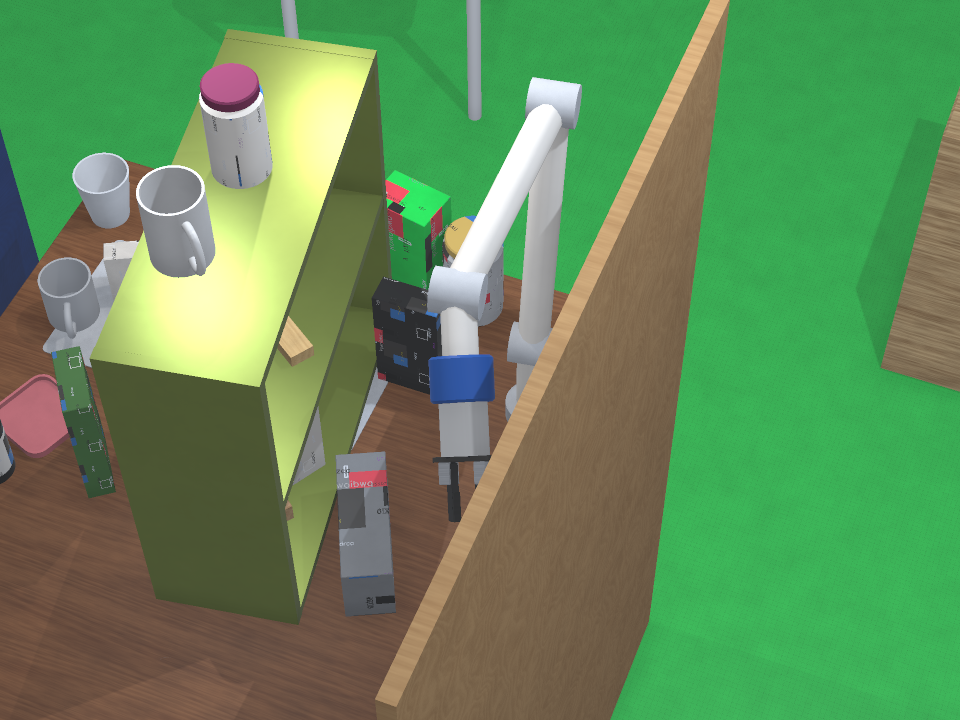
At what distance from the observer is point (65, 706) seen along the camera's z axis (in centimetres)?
229.4

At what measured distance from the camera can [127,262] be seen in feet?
8.578

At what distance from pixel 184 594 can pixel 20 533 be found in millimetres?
249

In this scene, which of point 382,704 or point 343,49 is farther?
point 343,49

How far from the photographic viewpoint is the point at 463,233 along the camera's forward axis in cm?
254.9

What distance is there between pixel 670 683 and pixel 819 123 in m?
1.378

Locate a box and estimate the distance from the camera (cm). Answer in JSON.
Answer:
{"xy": [365, 534], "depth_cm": 232.8}

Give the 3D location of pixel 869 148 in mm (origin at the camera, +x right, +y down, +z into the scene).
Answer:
(816, -443, 3988)

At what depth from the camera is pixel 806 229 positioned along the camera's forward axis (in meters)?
3.853

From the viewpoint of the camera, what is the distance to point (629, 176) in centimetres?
200.5

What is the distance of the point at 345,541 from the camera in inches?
91.44

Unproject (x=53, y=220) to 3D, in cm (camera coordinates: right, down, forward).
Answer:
(-86.9, -28.4, 387.9)

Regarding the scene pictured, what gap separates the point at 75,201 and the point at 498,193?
197.2 centimetres

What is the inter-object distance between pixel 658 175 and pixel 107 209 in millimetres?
971

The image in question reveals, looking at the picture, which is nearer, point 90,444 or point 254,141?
point 254,141

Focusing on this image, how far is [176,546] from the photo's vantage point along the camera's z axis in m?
2.266

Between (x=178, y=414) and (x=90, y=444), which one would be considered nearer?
(x=178, y=414)

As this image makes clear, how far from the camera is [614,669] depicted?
9.975 feet
